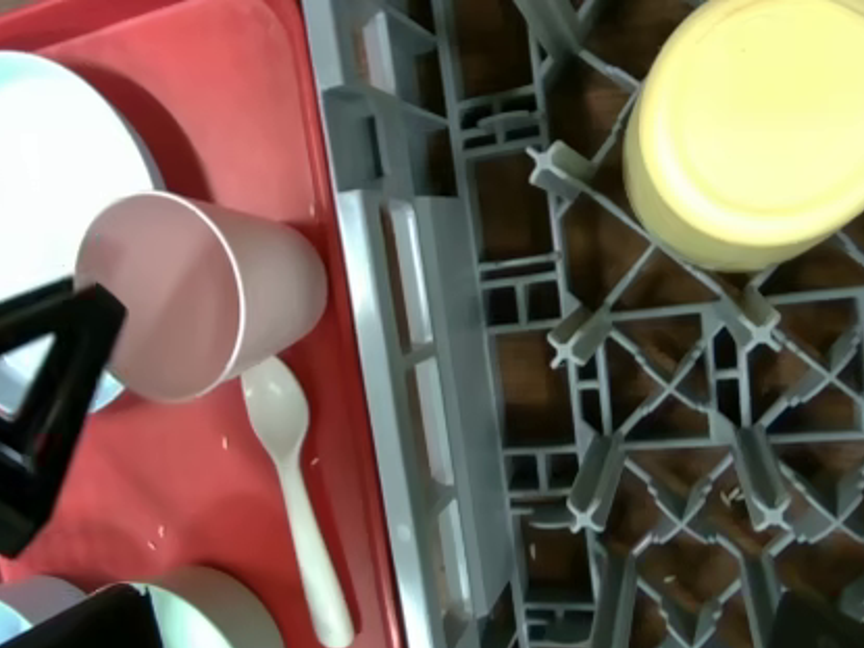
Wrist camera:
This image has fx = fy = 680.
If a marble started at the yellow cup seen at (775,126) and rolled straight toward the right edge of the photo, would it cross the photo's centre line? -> no
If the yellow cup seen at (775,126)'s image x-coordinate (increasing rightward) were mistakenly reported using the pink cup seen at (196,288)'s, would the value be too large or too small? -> too small
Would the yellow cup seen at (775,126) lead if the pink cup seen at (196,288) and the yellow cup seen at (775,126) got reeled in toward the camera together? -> yes
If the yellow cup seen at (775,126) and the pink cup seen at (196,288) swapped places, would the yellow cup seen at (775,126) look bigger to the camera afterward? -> no
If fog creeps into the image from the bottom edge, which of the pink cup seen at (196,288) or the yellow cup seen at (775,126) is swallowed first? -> the pink cup
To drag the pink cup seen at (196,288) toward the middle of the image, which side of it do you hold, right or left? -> right
